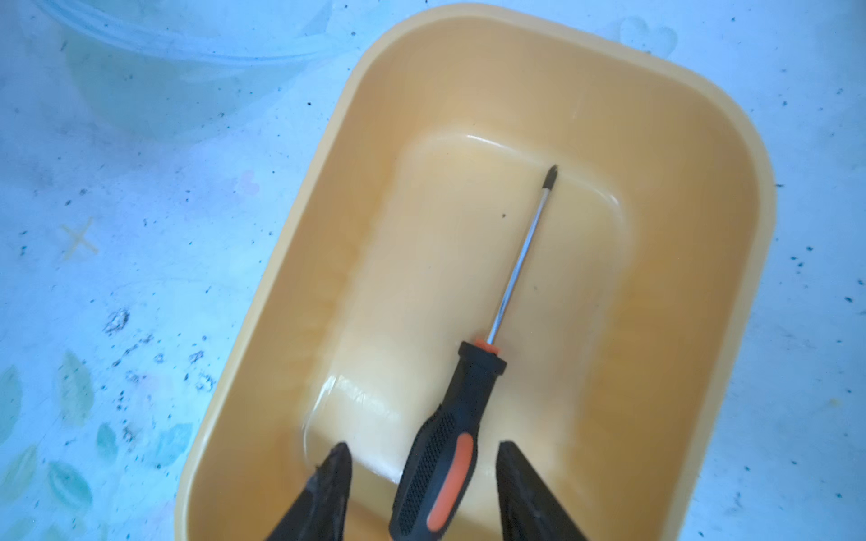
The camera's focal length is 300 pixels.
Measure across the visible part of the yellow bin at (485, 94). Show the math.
Physical size ≈ 16.4 cm
Edges: (274, 251), (722, 397)
Size in the image = sqrt((722 - 274)^2 + (397 - 251)^2) = 471 px
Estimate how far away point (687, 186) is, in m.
0.13
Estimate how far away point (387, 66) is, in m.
0.13
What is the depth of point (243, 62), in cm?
20.5
